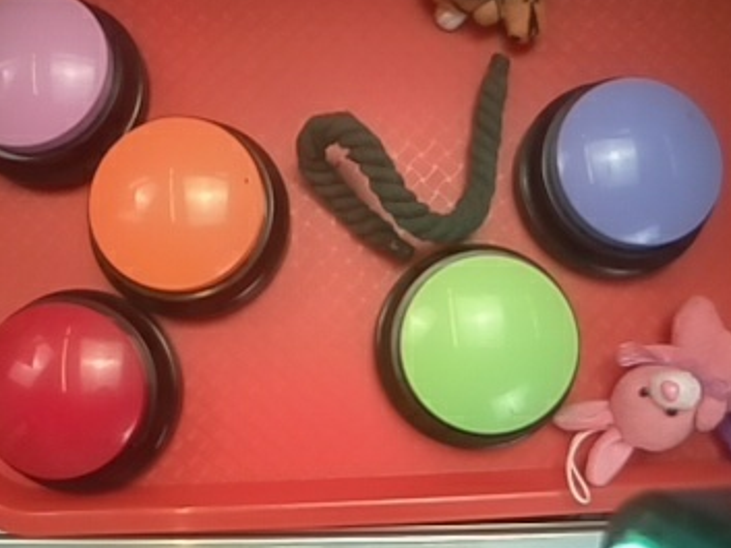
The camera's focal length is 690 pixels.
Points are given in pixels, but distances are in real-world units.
the spot at pixel (x=293, y=393) ↔ the spot at pixel (x=98, y=346) distance - 3.2 in
the spot at pixel (x=431, y=447) z-depth - 11.3 in
camera-to-spot at pixel (x=9, y=87) distance - 11.0 in
sensor-to-spot at pixel (x=98, y=346) distance - 10.5 in
viewer distance to the spot at pixel (x=293, y=393) - 11.4 in
the spot at pixel (x=131, y=524) distance from the spot at pixel (x=539, y=240) - 8.3 in
the spot at pixel (x=539, y=240) depth estimate - 11.9 in
nearest pick (the spot at pixel (x=359, y=65), the spot at pixel (x=131, y=524)) - The spot at pixel (x=131, y=524)
